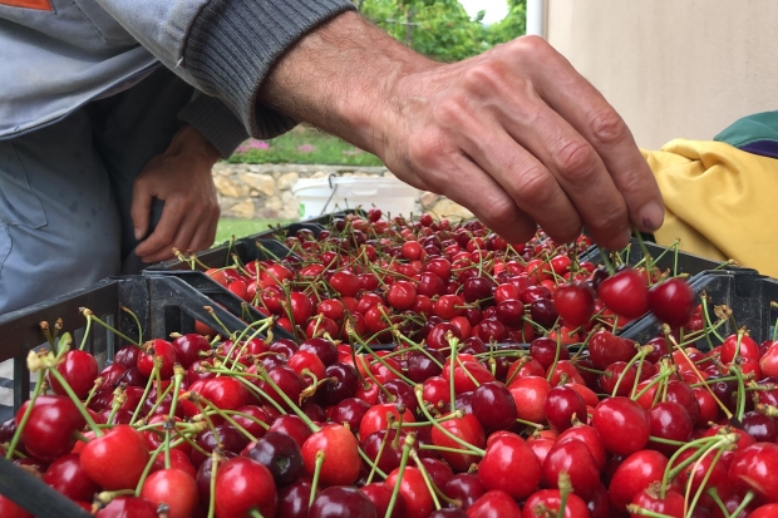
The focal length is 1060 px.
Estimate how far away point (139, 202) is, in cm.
136.2
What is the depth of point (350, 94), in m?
0.935
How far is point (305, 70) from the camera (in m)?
0.957
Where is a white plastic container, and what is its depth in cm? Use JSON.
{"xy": [353, 195], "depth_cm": 241.4}
